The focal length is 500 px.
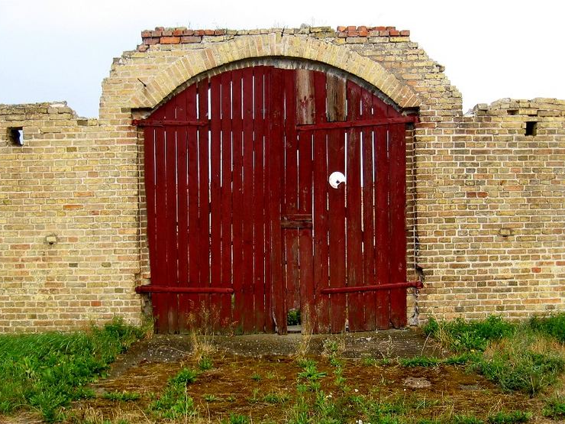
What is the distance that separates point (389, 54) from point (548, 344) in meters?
3.85

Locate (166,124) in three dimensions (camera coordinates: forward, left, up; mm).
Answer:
(6236, 1451, 1085)

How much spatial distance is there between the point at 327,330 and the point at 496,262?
227 centimetres

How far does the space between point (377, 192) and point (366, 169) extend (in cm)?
31

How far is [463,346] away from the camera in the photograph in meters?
5.59

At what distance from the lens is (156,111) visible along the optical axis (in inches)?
248

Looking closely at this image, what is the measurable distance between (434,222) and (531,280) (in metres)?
1.40

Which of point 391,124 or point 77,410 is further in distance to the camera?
point 391,124

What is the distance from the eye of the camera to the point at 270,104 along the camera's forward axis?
6246 millimetres

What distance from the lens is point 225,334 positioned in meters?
6.26

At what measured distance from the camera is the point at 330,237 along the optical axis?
6.24m

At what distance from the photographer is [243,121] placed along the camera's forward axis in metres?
6.24

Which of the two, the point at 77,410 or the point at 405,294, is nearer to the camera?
the point at 77,410

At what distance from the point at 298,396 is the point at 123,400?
1.53m

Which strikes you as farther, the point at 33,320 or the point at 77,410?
the point at 33,320

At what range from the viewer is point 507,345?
5.36 metres

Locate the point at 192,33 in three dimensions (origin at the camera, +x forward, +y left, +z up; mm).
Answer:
(6276, 1135, 2231)

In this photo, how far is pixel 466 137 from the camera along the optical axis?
6.21 meters

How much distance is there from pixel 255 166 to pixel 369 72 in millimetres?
1825

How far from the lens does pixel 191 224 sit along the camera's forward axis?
6.25 meters

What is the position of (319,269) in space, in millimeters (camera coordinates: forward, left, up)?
(6247, -462, -715)
